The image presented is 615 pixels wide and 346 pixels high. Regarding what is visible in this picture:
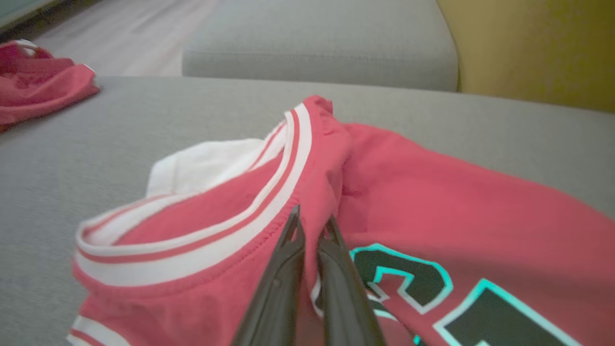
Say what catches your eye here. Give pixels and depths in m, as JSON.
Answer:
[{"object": "jersey", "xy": [432, 192], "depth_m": 0.161}]

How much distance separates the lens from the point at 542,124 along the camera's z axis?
0.23 m

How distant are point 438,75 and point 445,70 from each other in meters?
0.01

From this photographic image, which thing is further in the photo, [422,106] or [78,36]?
[78,36]

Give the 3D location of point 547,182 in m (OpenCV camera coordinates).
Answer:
(0.193, -0.008, 0.183)

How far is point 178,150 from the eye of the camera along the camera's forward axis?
0.22m

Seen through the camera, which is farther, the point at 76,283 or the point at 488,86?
the point at 488,86

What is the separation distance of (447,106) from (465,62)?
0.896 ft

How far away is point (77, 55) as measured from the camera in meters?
1.26

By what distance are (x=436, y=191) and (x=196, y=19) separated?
1836 millimetres

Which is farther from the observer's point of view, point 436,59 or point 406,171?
point 436,59

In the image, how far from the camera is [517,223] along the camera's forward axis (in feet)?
0.48

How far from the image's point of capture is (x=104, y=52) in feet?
4.12

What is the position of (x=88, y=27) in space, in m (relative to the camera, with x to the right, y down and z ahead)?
(-1.502, -1.130, 1.521)

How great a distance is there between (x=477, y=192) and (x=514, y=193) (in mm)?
26

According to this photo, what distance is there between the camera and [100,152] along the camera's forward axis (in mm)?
226

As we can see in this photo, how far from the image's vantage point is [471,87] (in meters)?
0.42

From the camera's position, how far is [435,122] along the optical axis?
232 mm
